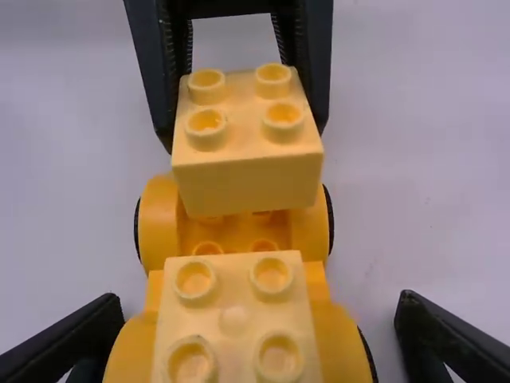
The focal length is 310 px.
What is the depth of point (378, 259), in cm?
11.6
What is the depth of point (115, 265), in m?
0.116
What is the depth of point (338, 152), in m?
0.152
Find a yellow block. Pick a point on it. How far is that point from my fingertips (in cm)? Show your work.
Where the fingertips would meet: at (258, 309), depth ≈ 9.5 cm
Yellow block: at (245, 181), depth ≈ 7.0 cm
Ahead = object depth - fingertip depth = 7.0 - 9.5 = -2.5 cm
Right of the fingertips ≈ -0.3 cm
Down from the fingertips ≈ -3.8 cm
Straight-line distance = √(ahead² + right² + down²) = √((-2.5)² + (-0.3)² + (-3.8)²) = 4.6 cm
